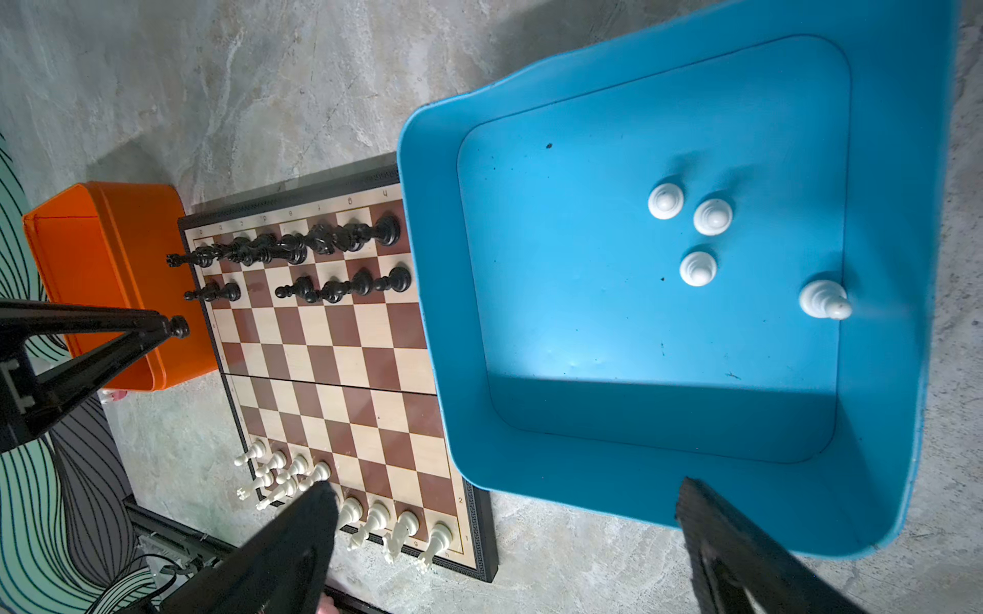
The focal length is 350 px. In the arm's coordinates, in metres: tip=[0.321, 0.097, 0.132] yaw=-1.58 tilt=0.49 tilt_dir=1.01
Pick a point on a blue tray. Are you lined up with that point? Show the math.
Blue tray: at (619, 380)
Spot straight below the gripper: (586, 349)
Error right in the image ~ 0.020 m
Error up in the image ~ -0.016 m
Image right, in the arm's axes = (cos(yaw), sin(yaw)) = (cos(-1.58), sin(-1.58)) = (-0.009, -1.000)
Image up, in the arm's axes = (-sin(yaw), cos(yaw)) = (1.000, -0.009)
Move = error right * image right + error up * image up = 0.020 * (-0.009, -1.000) + (-0.016) * (1.000, -0.009) = (-0.016, -0.020) m
New position = tip + move = (0.321, 0.097) + (-0.016, -0.020) = (0.305, 0.077) m
Length of the move = sqrt((-0.016)**2 + (-0.020)**2) = 0.026 m
Lined up (within 0.02 m)? 0.026 >= 0.02, so no
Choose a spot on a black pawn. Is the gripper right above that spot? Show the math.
Black pawn: at (397, 282)
Spot straight below the gripper: (586, 349)
Error right in the image ~ -0.117 m
Error up in the image ~ 0.033 m
Image right, in the arm's axes = (cos(yaw), sin(yaw)) = (cos(-1.58), sin(-1.58)) = (-0.009, -1.000)
Image up, in the arm's axes = (-sin(yaw), cos(yaw)) = (1.000, -0.009)
Move = error right * image right + error up * image up = -0.117 * (-0.009, -1.000) + 0.033 * (1.000, -0.009) = (0.034, 0.117) m
New position = tip + move = (0.321, 0.097) + (0.034, 0.117) = (0.355, 0.214) m
Length of the move = sqrt(0.034**2 + 0.117**2) = 0.122 m
Lined up (within 0.02 m)? 0.122 >= 0.02, so no
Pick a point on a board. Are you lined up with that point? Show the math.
Board: at (325, 372)
Spot straight below the gripper: (586, 349)
Error right in the image ~ -0.208 m
Error up in the image ~ -0.044 m
Image right, in the arm's axes = (cos(yaw), sin(yaw)) = (cos(-1.58), sin(-1.58)) = (-0.009, -1.000)
Image up, in the arm's axes = (-sin(yaw), cos(yaw)) = (1.000, -0.009)
Move = error right * image right + error up * image up = -0.208 * (-0.009, -1.000) + (-0.044) * (1.000, -0.009) = (-0.042, 0.208) m
New position = tip + move = (0.321, 0.097) + (-0.042, 0.208) = (0.279, 0.305) m
Length of the move = sqrt((-0.042)**2 + 0.208**2) = 0.212 m
Lined up (within 0.02 m)? 0.212 >= 0.02, so no
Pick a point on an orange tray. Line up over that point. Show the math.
Orange tray: at (110, 216)
Spot straight below the gripper: (586, 349)
Error right in the image ~ -0.399 m
Error up in the image ~ 0.073 m
Image right, in the arm's axes = (cos(yaw), sin(yaw)) = (cos(-1.58), sin(-1.58)) = (-0.009, -1.000)
Image up, in the arm's axes = (-sin(yaw), cos(yaw)) = (1.000, -0.009)
Move = error right * image right + error up * image up = -0.399 * (-0.009, -1.000) + 0.073 * (1.000, -0.009) = (0.077, 0.398) m
New position = tip + move = (0.321, 0.097) + (0.077, 0.398) = (0.398, 0.495) m
Length of the move = sqrt(0.077**2 + 0.398**2) = 0.405 m
Lined up before moving (within 0.02 m)? 0.405 >= 0.02, so no
